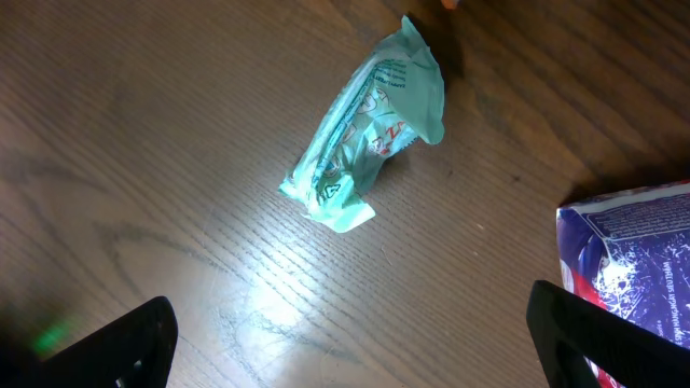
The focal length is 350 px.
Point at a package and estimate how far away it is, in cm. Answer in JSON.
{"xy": [623, 230], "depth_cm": 16.1}
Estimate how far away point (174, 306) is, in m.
0.269
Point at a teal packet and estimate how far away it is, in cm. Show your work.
Position in the image: (319, 181)
Opposite edges: (308, 217), (434, 60)
Size in the image = √((434 - 308)² + (217 - 60)²) = 201 px
Actual size ≈ 10.2 cm
Depth = focal length × actual size / size in the image = 350 × 10.2 / 201 = 17.8 cm
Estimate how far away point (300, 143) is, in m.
0.224
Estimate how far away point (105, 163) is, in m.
0.253
